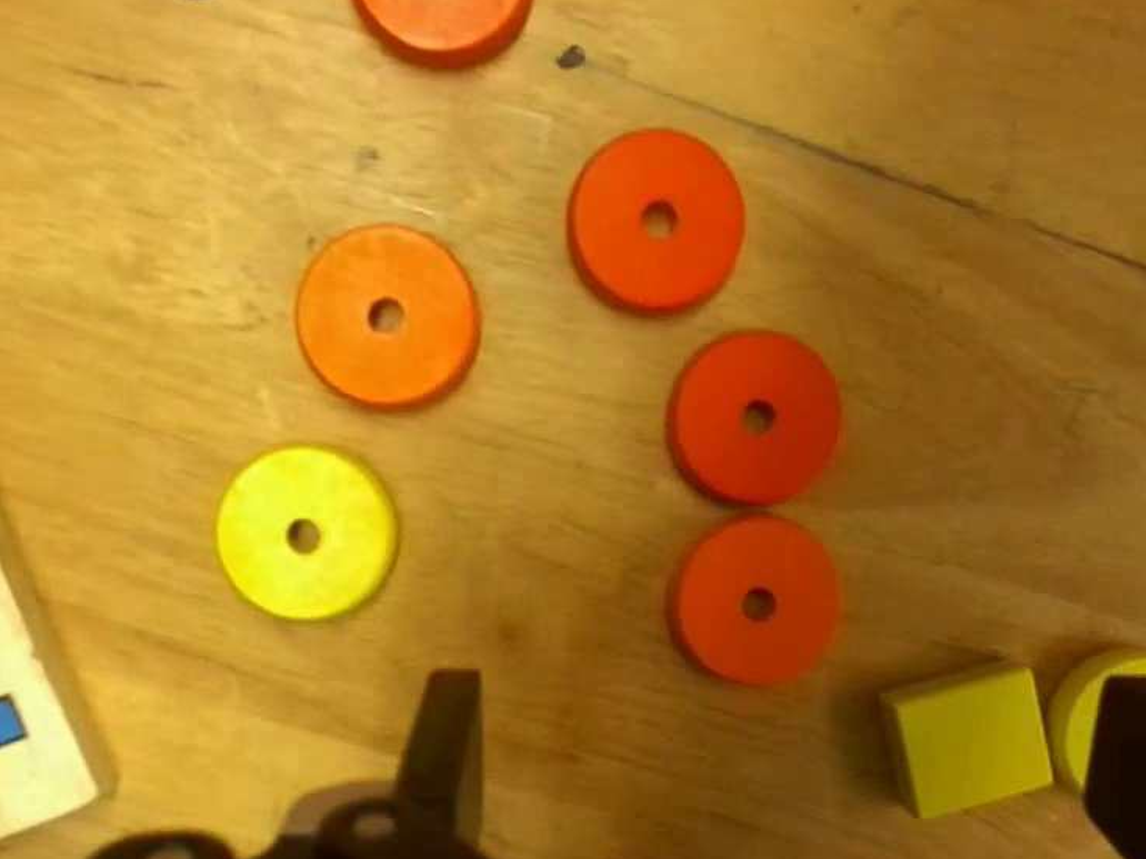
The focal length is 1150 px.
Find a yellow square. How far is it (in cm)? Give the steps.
Position in the image: (965, 722)
Opposite edges: (895, 758), (1042, 721)
Apparent size = sqrt((1042 - 895)^2 + (758 - 721)^2) = 152 px
Actual size ≈ 3.3 cm
Depth = focal length * actual size / apparent size = 1150 * 3.3 / 152 = 25.0 cm
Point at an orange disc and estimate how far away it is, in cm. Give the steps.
Position in the image: (659, 210)
Opposite edges: (656, 130), (656, 311)
Apparent size = 311 - 130 = 181 px
Actual size ≈ 3.6 cm
Depth = focal length * actual size / apparent size = 1150 * 3.6 / 181 = 22.9 cm
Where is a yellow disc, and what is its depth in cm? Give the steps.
Position in the image: (305, 511)
Opposite edges: (217, 532), (397, 532)
Apparent size = 397 - 217 = 180 px
Actual size ≈ 3.6 cm
Depth = focal length * actual size / apparent size = 1150 * 3.6 / 180 = 23.0 cm
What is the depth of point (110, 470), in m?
0.239
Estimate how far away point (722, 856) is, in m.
0.260
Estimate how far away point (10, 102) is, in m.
0.229
